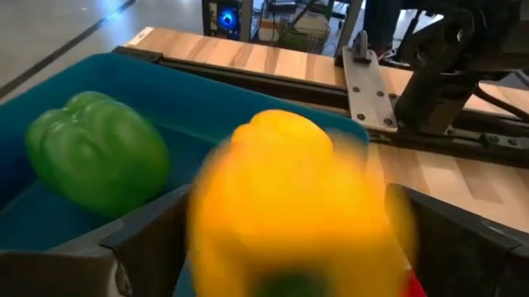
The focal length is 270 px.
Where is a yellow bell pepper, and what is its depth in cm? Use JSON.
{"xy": [289, 190], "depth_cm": 9.3}
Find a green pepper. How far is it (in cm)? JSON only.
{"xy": [95, 161], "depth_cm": 15.5}
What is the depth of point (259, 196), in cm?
9.1
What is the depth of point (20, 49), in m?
1.84
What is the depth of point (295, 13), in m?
2.26
